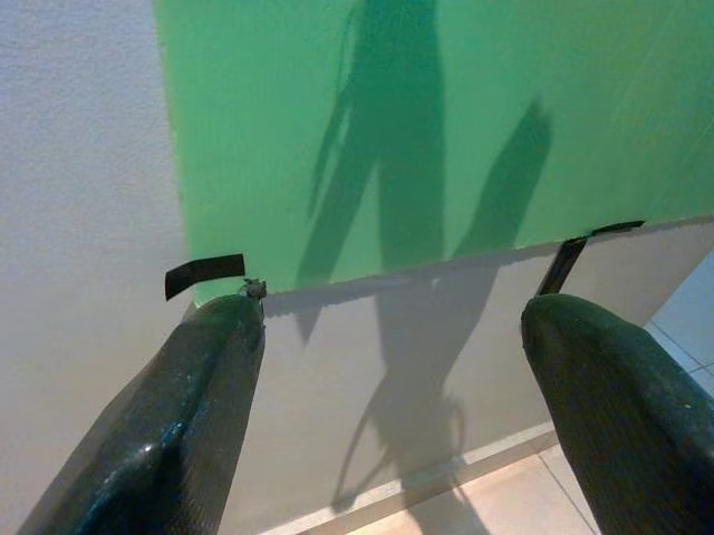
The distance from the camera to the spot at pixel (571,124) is 0.317 m.
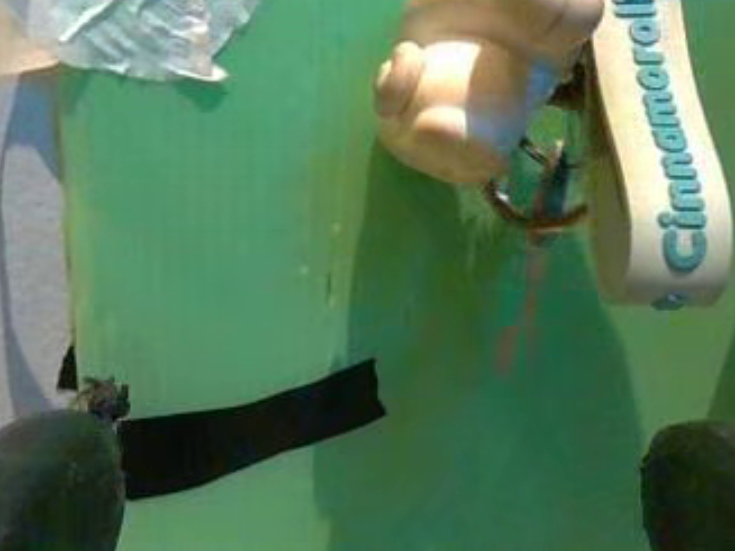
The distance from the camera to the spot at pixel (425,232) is 0.196 m.
